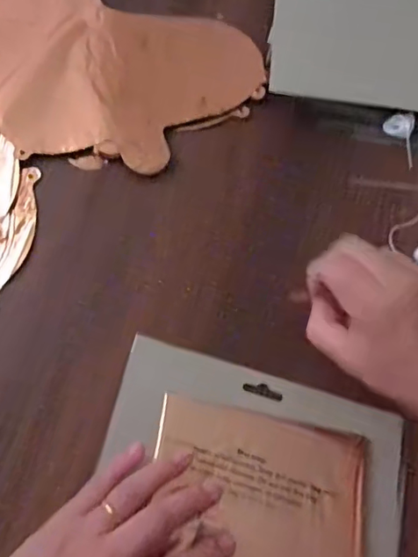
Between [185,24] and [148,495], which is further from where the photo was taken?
[185,24]

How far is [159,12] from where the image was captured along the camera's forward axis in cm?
51.1

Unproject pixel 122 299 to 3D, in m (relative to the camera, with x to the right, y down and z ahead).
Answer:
(-0.068, 0.015, 0.410)

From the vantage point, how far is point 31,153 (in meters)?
0.427

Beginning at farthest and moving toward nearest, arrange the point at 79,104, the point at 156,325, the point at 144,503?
the point at 79,104 > the point at 156,325 > the point at 144,503

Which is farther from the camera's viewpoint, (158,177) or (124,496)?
(158,177)

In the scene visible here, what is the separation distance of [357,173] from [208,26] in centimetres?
20.2

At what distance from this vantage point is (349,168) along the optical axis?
472 mm

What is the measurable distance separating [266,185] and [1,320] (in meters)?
0.240

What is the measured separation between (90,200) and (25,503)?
224 mm

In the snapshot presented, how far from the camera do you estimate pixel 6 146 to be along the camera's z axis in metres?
0.423

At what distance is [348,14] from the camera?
1.680 ft

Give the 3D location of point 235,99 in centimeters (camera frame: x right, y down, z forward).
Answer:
(2.2, -16.2, 47.8)

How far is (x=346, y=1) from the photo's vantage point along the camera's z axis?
51.7 cm

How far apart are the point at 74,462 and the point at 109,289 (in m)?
0.124

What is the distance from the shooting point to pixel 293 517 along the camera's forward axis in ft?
1.213

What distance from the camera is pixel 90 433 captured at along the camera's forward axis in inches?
14.84

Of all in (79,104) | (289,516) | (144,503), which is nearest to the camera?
(144,503)

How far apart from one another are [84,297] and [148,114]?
0.173 metres

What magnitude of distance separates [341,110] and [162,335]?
255 millimetres

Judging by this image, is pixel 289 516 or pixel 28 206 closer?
pixel 289 516

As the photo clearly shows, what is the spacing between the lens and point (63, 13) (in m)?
0.495

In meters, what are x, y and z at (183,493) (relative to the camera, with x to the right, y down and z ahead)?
(-0.018, 0.127, 0.338)
